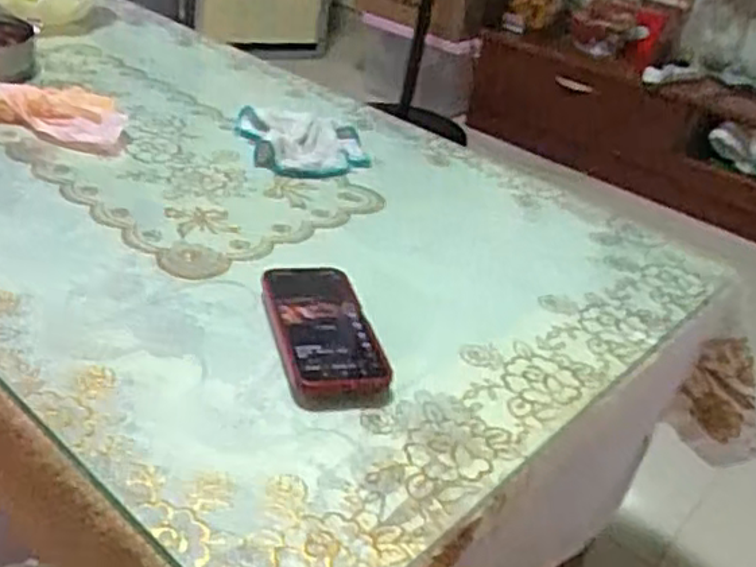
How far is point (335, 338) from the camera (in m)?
0.67
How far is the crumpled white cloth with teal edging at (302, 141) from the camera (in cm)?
101.3
